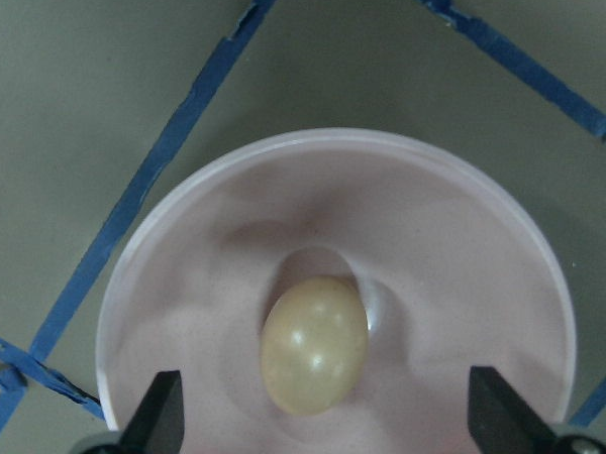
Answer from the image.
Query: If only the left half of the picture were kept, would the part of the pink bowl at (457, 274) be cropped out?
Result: yes
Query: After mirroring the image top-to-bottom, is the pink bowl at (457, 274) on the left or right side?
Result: right
